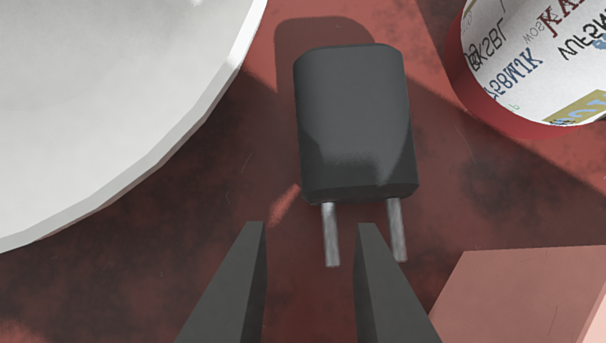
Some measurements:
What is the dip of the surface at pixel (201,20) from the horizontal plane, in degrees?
38 degrees
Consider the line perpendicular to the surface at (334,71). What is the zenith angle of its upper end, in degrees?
0 degrees
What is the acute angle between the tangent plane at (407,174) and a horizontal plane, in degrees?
28 degrees
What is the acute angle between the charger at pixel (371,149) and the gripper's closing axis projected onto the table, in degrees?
85 degrees
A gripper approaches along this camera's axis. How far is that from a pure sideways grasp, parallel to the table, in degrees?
78 degrees
